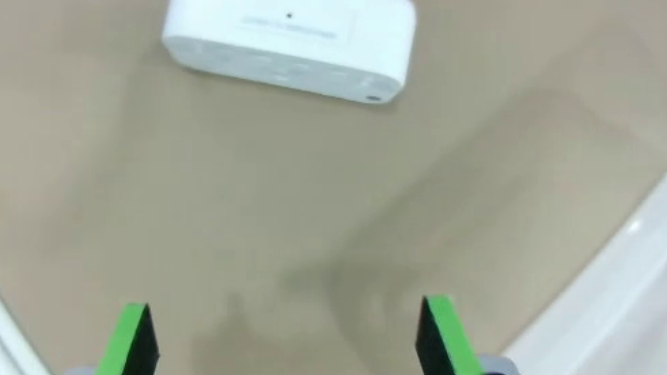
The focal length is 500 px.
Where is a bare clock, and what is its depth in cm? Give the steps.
Location: (288, 30)
Edge pixels: (168, 5), (411, 53)
Size in pixels = √((411 - 168)² + (53 - 5)²) = 248 px
Actual size ≈ 13.3 cm
Distance from the camera = focal length · actual size / size in pixels = 500 · 13.3 / 248 = 26.8 cm
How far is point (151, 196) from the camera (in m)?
0.310
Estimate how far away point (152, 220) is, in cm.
30.8
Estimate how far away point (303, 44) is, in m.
0.248
